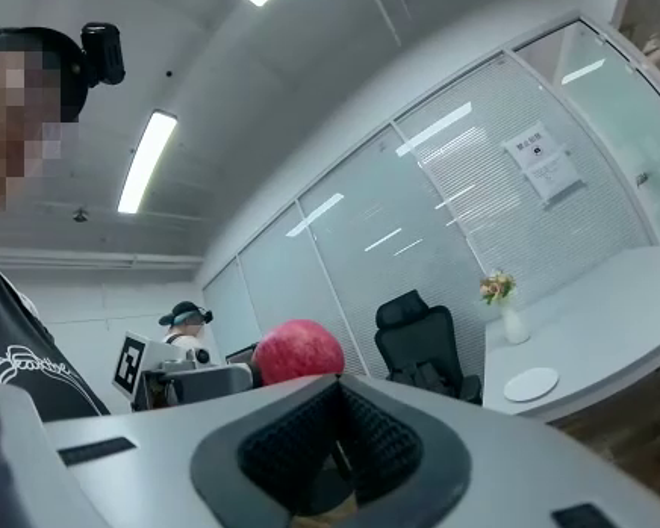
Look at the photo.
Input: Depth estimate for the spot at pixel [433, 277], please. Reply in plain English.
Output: The distance between the lens and the spot at pixel [433, 277] is 145 centimetres.
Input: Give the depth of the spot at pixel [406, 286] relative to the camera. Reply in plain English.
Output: As far as I can tell, the spot at pixel [406, 286] is 156 centimetres from the camera.
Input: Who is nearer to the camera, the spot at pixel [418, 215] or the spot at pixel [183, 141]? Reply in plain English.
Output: Of the two, the spot at pixel [418, 215] and the spot at pixel [183, 141], the one nearest the camera is the spot at pixel [418, 215].
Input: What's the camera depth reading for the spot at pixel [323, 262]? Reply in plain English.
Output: The camera depth at the spot at pixel [323, 262] is 195 centimetres.
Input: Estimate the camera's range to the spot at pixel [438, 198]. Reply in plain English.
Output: The spot at pixel [438, 198] is at a depth of 144 centimetres.
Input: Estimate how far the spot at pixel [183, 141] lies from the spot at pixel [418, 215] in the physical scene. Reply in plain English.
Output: The straight-line distance between the spot at pixel [418, 215] and the spot at pixel [183, 141] is 270 centimetres.
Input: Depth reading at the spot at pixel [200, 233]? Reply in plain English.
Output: The distance between the camera and the spot at pixel [200, 233] comes out to 318 centimetres.
